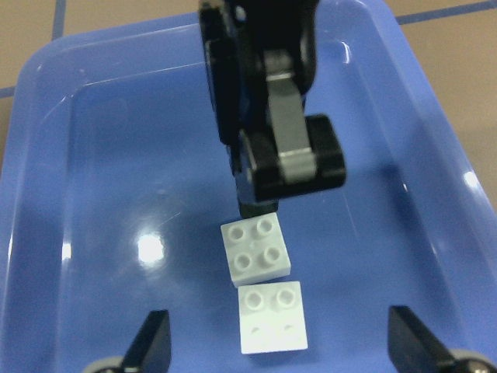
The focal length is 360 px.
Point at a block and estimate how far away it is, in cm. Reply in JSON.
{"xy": [258, 258], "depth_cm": 19.0}
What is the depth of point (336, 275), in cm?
20.4
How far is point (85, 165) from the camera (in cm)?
24.9
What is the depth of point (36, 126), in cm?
23.5
